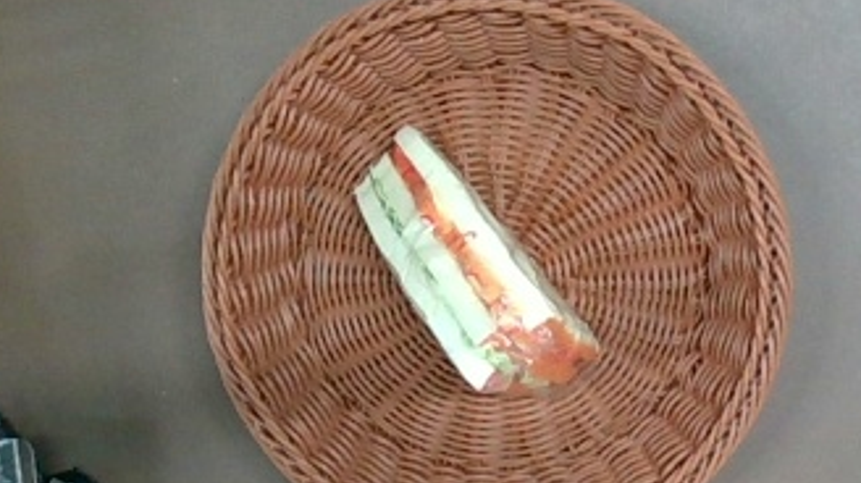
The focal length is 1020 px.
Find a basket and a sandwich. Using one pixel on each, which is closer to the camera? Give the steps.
Basket: at (316, 423), depth ≈ 54.6 cm
Sandwich: at (473, 266), depth ≈ 45.4 cm
Compare the depths: 45.4 < 54.6
Answer: sandwich
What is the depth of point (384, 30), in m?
0.480
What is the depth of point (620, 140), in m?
0.526
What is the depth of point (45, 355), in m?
0.574
